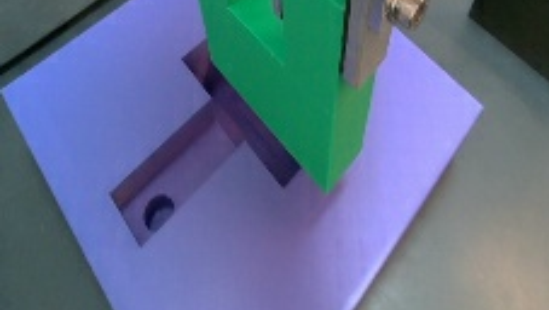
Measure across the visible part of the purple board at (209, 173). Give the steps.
Actual size ≈ 23.8 cm
Endpoints: (42, 65), (371, 278)
Apparent size = sqrt((371 - 42)^2 + (278 - 65)^2) = 392 px
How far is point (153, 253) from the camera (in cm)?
20.6
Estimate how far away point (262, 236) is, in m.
0.213
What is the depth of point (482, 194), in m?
0.291
